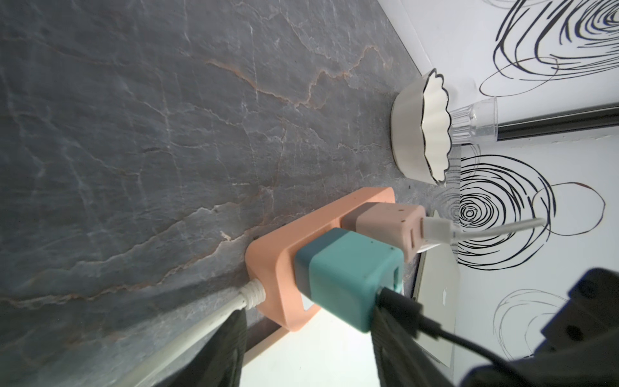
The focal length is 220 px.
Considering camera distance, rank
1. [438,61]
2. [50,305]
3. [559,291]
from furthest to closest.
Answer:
[559,291] → [438,61] → [50,305]

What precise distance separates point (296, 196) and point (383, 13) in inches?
10.24

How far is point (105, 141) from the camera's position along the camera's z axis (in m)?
0.089

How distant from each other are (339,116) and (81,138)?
0.177 meters

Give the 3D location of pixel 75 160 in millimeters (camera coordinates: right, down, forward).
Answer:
(-89, -13, 83)

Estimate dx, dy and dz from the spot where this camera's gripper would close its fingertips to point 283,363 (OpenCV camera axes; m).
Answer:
(-0.015, 0.052, 0.046)

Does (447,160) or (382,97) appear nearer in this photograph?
(382,97)

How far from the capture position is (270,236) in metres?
0.134

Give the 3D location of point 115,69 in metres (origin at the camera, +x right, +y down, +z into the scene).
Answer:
(-0.081, -0.050, 0.091)

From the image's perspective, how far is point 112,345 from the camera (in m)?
0.091

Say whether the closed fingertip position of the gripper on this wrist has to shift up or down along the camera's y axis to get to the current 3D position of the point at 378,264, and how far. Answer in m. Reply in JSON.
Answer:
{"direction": "up", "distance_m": 0.021}

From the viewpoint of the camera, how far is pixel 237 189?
13.1cm

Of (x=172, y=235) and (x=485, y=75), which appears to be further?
(x=485, y=75)

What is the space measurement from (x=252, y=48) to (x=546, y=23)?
1.524 ft

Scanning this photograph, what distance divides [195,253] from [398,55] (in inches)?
13.62

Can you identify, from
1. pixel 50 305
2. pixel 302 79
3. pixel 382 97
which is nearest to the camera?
pixel 50 305

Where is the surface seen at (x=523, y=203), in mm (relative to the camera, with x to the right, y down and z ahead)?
(581, 17, 579)

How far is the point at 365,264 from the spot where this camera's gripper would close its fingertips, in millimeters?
35

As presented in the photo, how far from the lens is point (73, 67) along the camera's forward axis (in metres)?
0.083

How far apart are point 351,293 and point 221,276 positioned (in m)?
0.076

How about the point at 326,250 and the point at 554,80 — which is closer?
the point at 326,250

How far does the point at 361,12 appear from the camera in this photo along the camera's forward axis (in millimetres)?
233

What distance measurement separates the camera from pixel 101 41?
3.47 inches

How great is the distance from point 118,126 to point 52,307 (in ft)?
0.226

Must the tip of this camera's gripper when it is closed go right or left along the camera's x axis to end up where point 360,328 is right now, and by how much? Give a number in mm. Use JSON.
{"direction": "right", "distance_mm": 23}

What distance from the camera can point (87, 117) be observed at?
8.6cm

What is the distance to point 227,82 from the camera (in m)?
0.126
